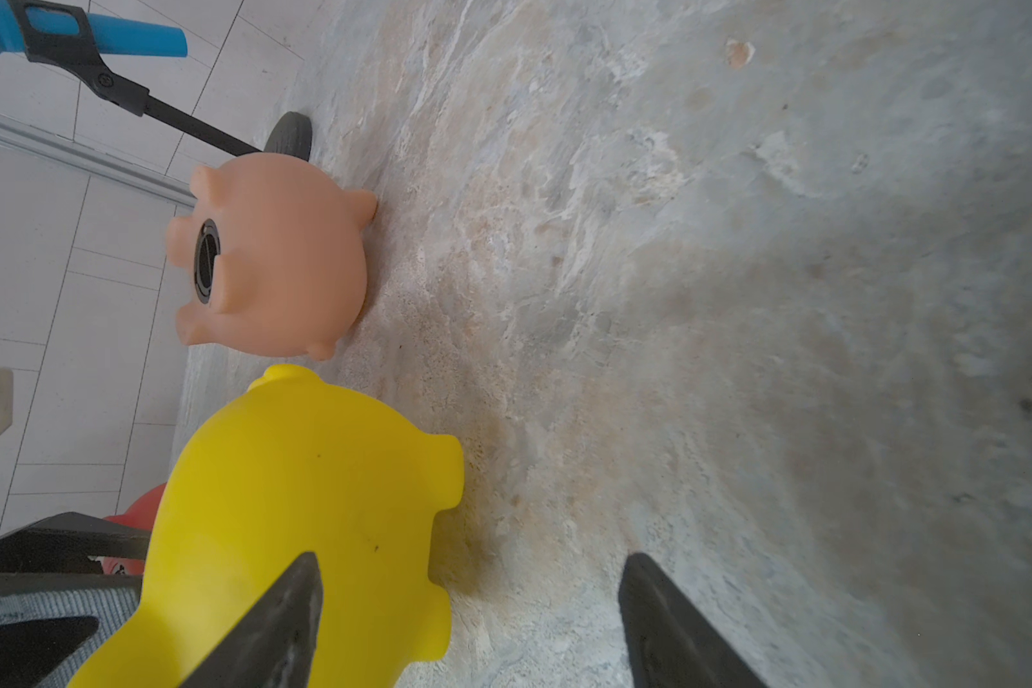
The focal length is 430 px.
Starting at the middle of the photo, does the path to the peach-pink piggy bank near (267, 243) head away from or towards the left border? Answer: Towards
If the peach-pink piggy bank near (267, 243) slid sideways at a constant speed, which way, right or left, would get it out of the photo sooner? Answer: Left
By the rule that equal-sized things look smaller with distance, which of two equal-sized objects at these positions would seem smallest, the yellow piggy bank near (306, 469) or the peach-pink piggy bank near (267, 243)? Answer: The peach-pink piggy bank
If the photo were read like a map with north at the top, which of the yellow piggy bank near (306, 469) or the peach-pink piggy bank near (267, 243) would be further south? Answer: The yellow piggy bank
